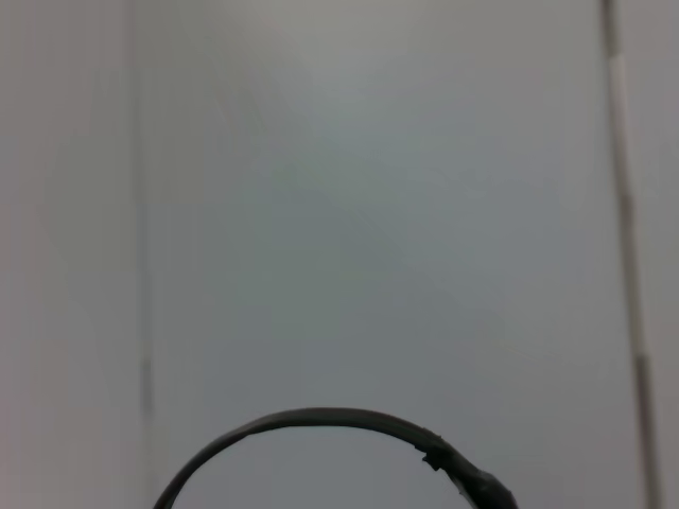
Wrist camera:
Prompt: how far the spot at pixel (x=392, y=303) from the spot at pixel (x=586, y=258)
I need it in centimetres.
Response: 12.6

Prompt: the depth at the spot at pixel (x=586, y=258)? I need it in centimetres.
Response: 36.2

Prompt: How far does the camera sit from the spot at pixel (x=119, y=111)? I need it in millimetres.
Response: 567

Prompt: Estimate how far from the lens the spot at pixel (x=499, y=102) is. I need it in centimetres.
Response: 38.9

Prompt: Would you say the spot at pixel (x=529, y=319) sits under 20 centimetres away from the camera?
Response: no

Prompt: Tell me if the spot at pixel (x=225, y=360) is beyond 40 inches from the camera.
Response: no

